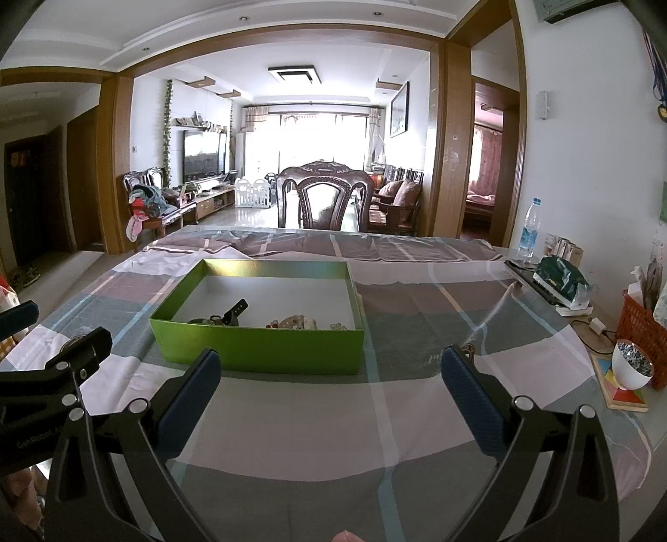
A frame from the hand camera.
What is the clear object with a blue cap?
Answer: A plastic bottle
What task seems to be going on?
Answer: Two grippers seem to be handling or sorting small items in a box on a table.
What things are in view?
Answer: A green box with small items, a checked tablecloth, a bottle, a white bowl, wooden chairs, a television and black grippers are in view.
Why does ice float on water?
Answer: Ice floats because it is less dense than liquid water.
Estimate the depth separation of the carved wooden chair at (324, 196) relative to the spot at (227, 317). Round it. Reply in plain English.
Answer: Something like 0.8 metres.
